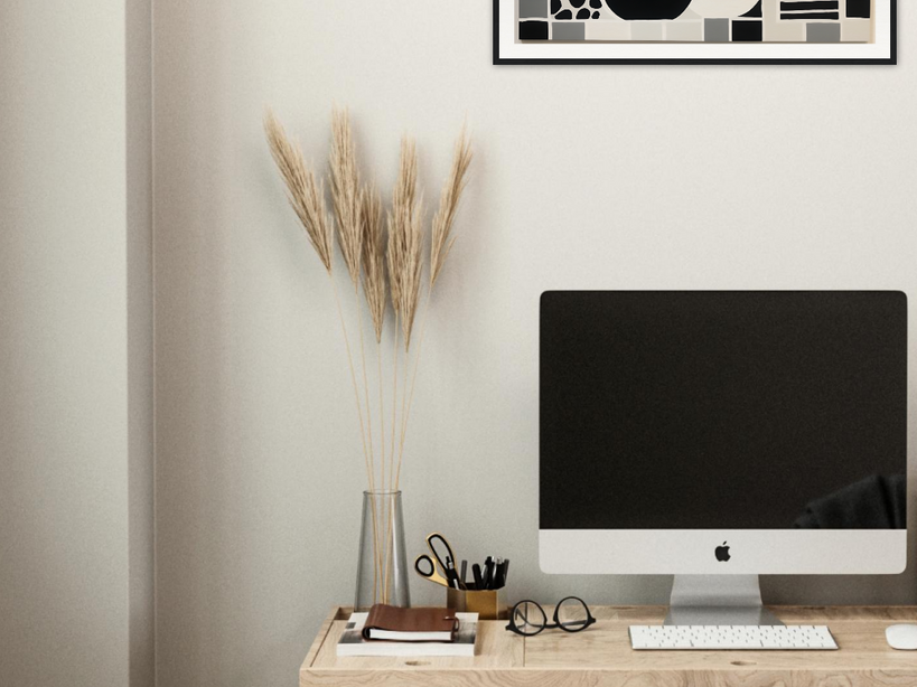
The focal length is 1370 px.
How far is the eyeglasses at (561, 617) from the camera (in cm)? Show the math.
Edge pixels: (508, 620), (592, 614)
Actual span parallel to the image plane ≈ 12.9 cm
Span in pixels = sqrt((592 - 508)^2 + (620 - 614)^2) = 84 px
Depth = focal length * actual span / span in pixels = 1370 * 12.9 / 84 = 210.4 cm
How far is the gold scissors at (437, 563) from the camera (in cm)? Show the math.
Edge pixels: (437, 533), (437, 582)
Actual span parallel to the image plane ≈ 7.8 cm
Span in pixels = 582 - 533 = 49 px
Depth = focal length * actual span / span in pixels = 1370 * 7.8 / 49 = 218.1 cm
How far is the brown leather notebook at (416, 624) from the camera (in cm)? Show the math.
Edge pixels: (365, 621), (459, 624)
Actual span parallel to the image plane ≈ 13.4 cm
Span in pixels = sqrt((459 - 365)^2 + (624 - 621)^2) = 94 px
Depth = focal length * actual span / span in pixels = 1370 * 13.4 / 94 = 195.3 cm
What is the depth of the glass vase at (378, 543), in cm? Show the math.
Edge pixels: (376, 491), (382, 602)
Actual span parallel to the image plane ≈ 16.9 cm
Span in pixels = sqrt((382 - 376)^2 + (602 - 491)^2) = 111 px
Depth = focal length * actual span / span in pixels = 1370 * 16.9 / 111 = 208.6 cm
